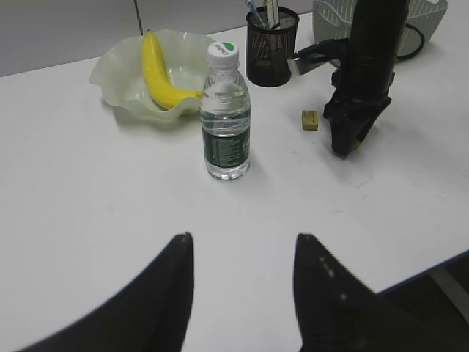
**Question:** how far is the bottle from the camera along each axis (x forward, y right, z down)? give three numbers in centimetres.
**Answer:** (37.0, -1.0, -5.8)

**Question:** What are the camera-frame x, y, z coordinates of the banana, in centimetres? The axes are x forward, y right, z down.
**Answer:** (53.0, -10.0, -9.9)

